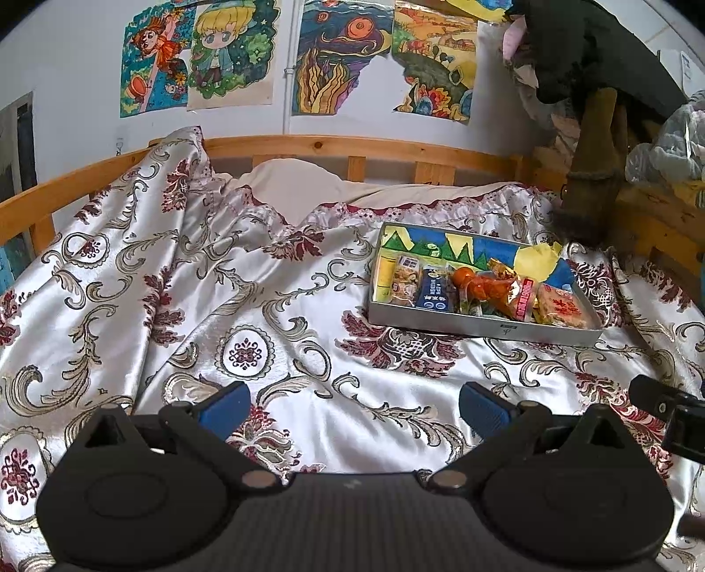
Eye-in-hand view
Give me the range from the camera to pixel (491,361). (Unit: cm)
37.9 centimetres.
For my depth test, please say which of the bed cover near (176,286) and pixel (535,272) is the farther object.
Pixel (535,272).
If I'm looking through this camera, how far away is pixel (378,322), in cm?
42.8 centimetres.
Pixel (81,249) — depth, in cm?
30.9 centimetres.
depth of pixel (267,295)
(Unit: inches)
17.3 inches.
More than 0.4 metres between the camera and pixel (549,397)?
No.
